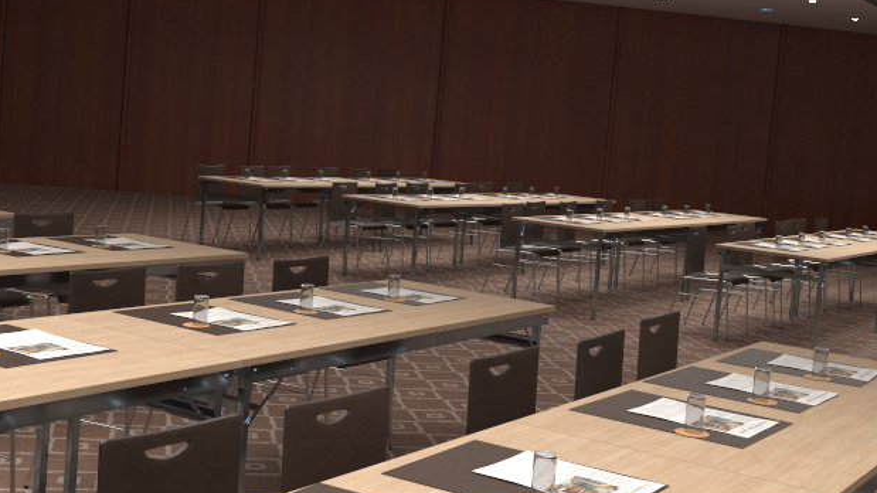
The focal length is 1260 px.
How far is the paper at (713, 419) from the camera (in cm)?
396.5
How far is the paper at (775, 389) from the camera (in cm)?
452.1
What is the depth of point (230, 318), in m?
5.008
